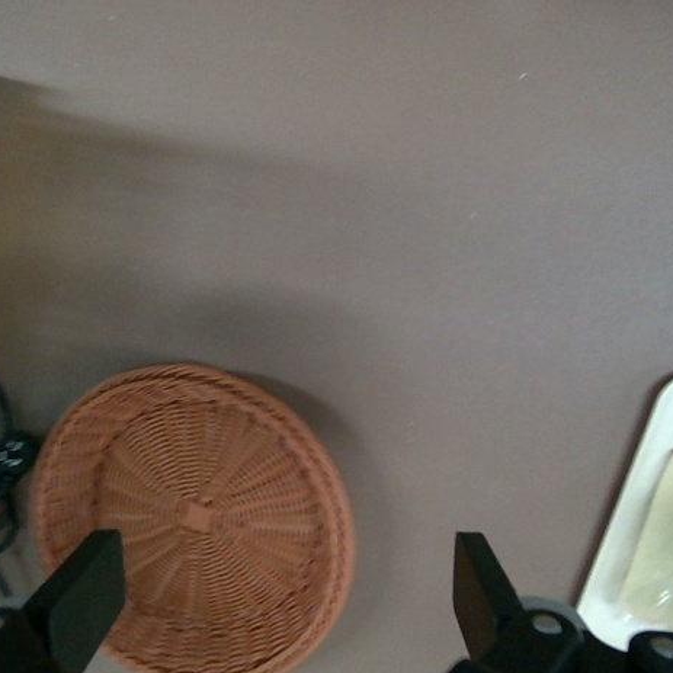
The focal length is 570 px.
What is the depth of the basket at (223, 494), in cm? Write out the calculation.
True span ≈ 28.9 cm
Edge pixels: (98, 387), (296, 664)
Span in the image = √((296 - 98)² + (664 - 387)²) = 340 px
Distance from the camera = focal length × true span / span in the image = 570 × 28.9 / 340 = 48.5 cm
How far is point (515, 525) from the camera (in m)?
0.488
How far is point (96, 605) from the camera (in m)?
0.130
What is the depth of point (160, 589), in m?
0.536
